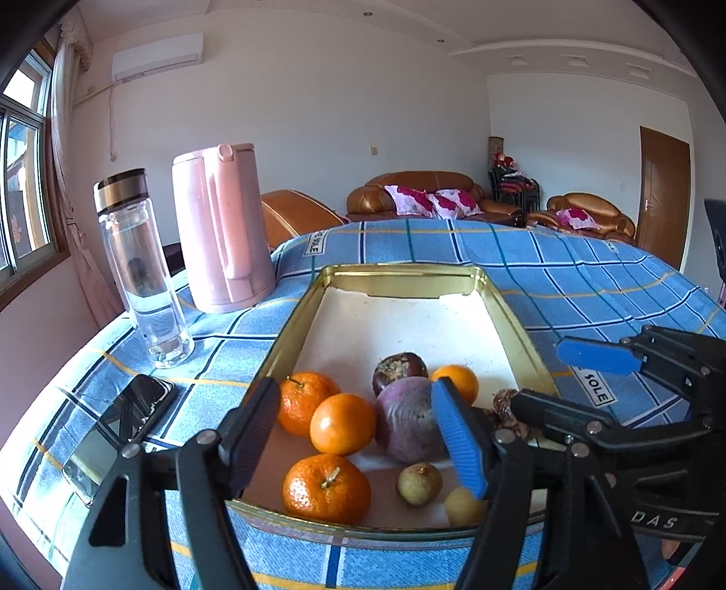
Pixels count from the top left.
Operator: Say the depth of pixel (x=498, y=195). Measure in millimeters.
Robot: 3423
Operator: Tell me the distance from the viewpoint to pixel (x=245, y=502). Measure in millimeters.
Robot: 96
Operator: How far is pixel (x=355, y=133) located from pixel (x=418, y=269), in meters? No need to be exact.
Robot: 2.76
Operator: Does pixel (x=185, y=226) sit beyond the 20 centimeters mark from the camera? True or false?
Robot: true
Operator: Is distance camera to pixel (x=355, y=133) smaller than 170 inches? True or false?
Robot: true
